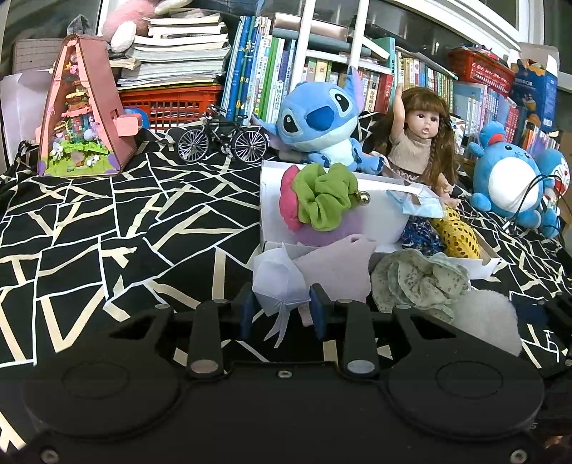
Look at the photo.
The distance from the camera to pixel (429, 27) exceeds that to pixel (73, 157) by 26.7 centimeters.
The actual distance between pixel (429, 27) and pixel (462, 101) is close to 32.7 centimeters.
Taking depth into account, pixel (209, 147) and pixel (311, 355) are 41.6 centimeters apart.
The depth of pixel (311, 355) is 16.7 centimeters.
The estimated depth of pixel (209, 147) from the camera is 47.2 centimeters.
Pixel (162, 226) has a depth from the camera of 26.5 centimeters.
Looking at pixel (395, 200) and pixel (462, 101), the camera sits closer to pixel (395, 200).
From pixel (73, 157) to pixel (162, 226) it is 25.9 centimeters.
